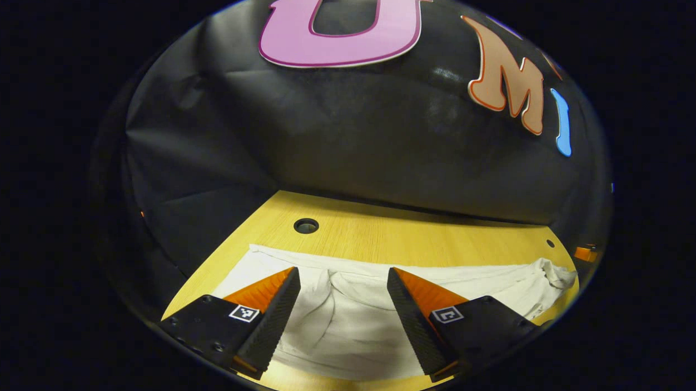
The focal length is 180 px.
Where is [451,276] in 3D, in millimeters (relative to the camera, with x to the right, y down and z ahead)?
(187, 167, 252)

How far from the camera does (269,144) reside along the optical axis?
32.1cm

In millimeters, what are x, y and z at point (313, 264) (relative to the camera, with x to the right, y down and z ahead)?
(-59, 132, 275)

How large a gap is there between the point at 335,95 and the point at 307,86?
0.05 meters

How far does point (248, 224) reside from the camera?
13.90 inches

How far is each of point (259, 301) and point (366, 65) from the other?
0.33 meters

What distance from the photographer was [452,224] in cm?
40.1

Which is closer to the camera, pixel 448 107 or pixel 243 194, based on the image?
pixel 448 107

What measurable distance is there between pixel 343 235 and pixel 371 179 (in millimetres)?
141

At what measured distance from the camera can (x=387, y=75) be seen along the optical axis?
0.21 meters

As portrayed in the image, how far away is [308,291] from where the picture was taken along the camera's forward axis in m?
0.22

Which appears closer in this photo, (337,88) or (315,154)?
(337,88)

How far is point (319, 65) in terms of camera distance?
20.3 centimetres

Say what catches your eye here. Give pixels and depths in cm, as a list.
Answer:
- wooden table [392, 238]: 35.8 cm

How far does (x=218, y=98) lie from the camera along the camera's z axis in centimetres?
24.1

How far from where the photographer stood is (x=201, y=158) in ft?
1.05

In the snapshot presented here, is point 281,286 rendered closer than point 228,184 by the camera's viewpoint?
Yes

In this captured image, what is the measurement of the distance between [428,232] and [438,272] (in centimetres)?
13.1
